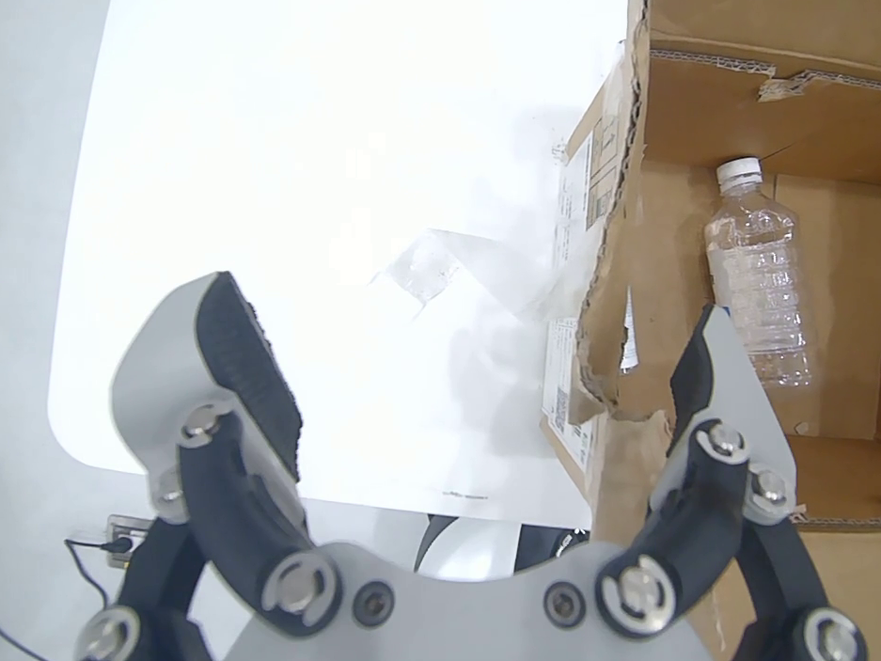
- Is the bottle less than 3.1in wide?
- Yes.
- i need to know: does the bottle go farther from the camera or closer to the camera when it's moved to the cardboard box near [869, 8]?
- Closer.
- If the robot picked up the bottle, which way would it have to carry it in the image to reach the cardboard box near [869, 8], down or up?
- Up.
